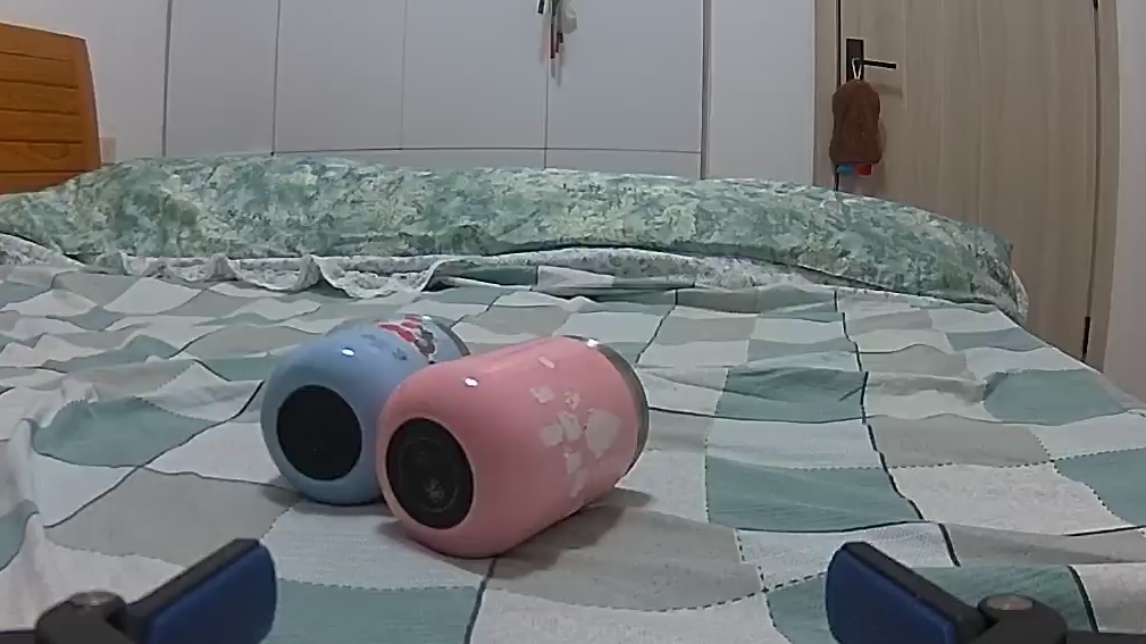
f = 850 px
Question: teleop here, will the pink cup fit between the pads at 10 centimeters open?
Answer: Yes.

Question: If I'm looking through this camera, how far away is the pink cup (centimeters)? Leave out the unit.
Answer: 31.8

